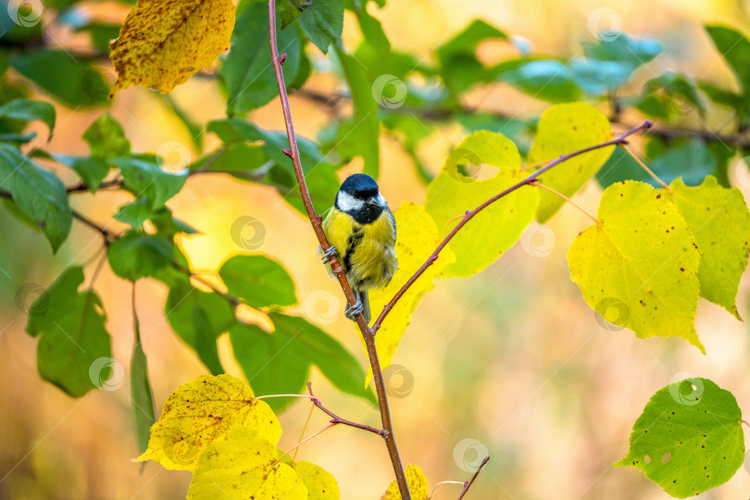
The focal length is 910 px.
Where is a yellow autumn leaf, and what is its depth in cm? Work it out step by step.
Position in the image: (408, 263)
Edges: (382, 367), (423, 207)
Size in the image = √((423 - 382)² + (367 - 207)²) = 165 px
True size ≈ 9.8 cm
Depth = focal length × true size / size in the image = 910 × 9.8 / 165 = 54.0 cm
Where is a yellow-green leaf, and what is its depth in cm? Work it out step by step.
Position in the image: (640, 264)
Edges: (610, 186), (668, 336)
Size in the image = √((668 - 610)² + (336 - 186)²) = 161 px
True size ≈ 9.1 cm
Depth = focal length × true size / size in the image = 910 × 9.1 / 161 = 51.4 cm
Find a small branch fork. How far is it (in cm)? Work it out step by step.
Position in the image: (492, 200)
Edges: (372, 325), (647, 119)
Size in the image = √((647 - 372)² + (325 - 119)²) = 344 px
True size ≈ 19.2 cm
Depth = focal length × true size / size in the image = 910 × 19.2 / 344 = 50.8 cm
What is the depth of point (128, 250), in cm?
64.2
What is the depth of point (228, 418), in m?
0.495
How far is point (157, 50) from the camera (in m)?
0.506
